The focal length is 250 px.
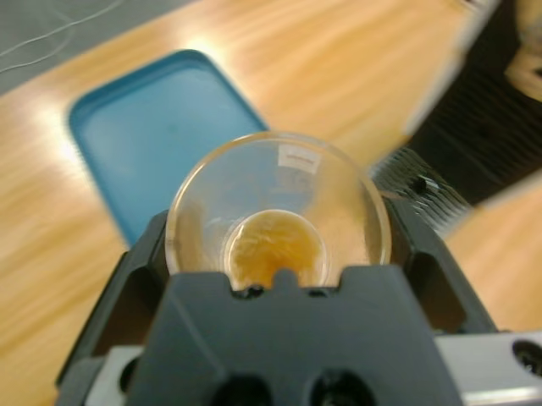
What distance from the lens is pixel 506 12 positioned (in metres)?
0.120

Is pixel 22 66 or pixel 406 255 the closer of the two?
pixel 406 255

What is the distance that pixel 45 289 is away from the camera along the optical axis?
0.209 meters

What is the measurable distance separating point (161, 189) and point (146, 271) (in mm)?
178

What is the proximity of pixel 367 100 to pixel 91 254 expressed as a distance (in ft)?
1.042

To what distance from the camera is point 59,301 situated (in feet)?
0.678

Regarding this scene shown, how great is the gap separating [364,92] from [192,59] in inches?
7.83

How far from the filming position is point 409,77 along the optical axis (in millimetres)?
295

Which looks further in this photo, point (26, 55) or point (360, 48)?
point (26, 55)

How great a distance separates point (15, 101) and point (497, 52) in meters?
0.439

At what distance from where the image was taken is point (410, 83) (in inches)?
11.48

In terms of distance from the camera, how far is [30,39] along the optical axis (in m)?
1.322

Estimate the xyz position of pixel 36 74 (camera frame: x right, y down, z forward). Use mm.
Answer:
(-1231, -747, 1239)

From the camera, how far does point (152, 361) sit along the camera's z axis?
0.043 meters

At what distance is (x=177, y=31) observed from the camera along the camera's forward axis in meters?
0.308

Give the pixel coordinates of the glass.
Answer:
(279, 216)

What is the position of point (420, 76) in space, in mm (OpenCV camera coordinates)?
(170, -169, 296)

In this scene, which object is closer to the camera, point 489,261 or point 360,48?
point 489,261
